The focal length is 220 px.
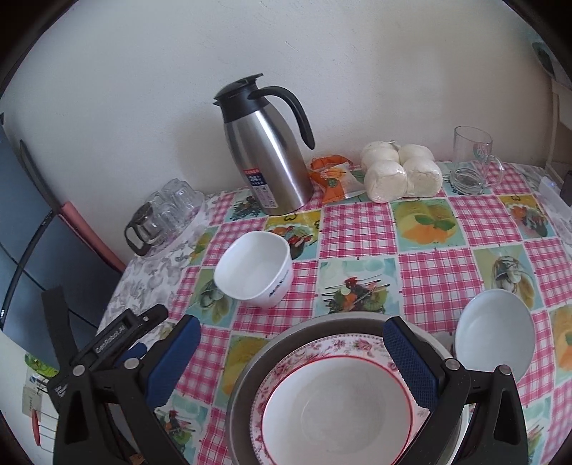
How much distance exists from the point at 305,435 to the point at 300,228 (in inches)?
12.95

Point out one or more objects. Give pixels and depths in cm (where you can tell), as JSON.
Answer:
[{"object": "red-rimmed bowl", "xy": [339, 411], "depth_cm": 17.7}, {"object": "squarish white bowl", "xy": [253, 273], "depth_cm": 36.9}, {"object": "tabletop", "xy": [429, 265], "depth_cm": 26.7}, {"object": "metal basin", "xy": [250, 390], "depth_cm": 19.2}, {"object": "round white bowl", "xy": [495, 336]}, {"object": "floral plate", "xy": [343, 348], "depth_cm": 20.4}]

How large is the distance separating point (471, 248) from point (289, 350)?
0.977ft

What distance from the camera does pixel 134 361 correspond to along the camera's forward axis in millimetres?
63

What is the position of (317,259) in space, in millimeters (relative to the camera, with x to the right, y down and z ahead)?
(43, 12, 343)

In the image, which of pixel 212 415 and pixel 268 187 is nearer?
pixel 212 415

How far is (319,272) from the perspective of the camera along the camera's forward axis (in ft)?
1.076

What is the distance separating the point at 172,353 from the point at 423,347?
0.345ft

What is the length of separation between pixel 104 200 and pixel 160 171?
1.704 feet

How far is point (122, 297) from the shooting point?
0.487 meters

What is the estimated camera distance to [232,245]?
1.114 ft

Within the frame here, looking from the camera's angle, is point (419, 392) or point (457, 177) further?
point (457, 177)

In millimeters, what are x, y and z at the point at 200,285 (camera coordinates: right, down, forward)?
(-176, 64, 401)

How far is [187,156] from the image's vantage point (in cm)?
55.7

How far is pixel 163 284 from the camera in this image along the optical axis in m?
0.449

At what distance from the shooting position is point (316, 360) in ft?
0.511

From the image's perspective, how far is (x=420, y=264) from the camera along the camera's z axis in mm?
274

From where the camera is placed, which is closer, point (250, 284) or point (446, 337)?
point (446, 337)
